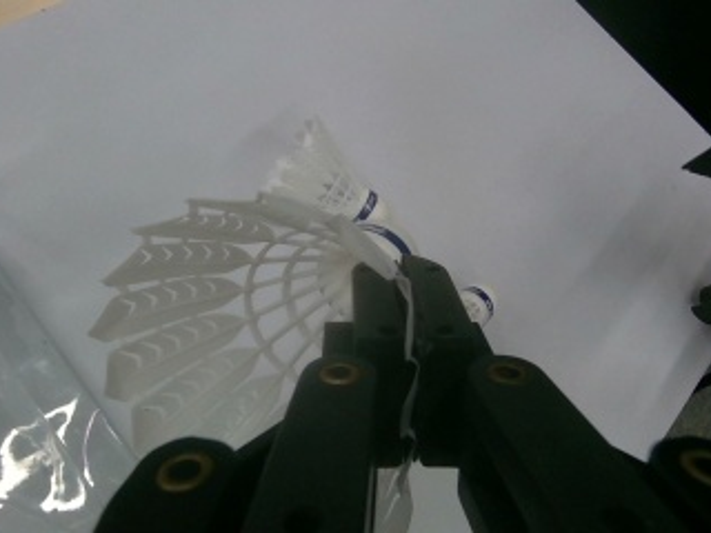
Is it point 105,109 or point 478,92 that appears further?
point 478,92

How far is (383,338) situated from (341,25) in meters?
0.357

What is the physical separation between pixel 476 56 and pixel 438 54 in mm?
35

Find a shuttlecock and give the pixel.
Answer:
[214, 323]

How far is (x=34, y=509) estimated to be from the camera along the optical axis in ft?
0.781

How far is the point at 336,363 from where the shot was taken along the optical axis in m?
0.076

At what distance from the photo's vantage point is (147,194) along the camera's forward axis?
299mm

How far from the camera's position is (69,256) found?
277 millimetres

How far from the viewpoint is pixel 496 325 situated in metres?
0.336

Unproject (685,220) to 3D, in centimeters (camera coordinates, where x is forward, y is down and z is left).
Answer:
(40.9, -3.9, -27.9)

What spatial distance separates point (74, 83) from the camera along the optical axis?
30.7 centimetres

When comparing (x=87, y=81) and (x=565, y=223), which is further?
(x=565, y=223)

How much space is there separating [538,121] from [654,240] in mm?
136

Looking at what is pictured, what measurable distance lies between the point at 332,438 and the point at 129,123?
31.0 cm

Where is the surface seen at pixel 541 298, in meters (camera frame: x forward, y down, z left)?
(0.352, 0.023, -0.135)

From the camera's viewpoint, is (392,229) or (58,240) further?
(392,229)

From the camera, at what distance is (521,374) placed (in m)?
0.073

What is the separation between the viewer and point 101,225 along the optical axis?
0.286 metres
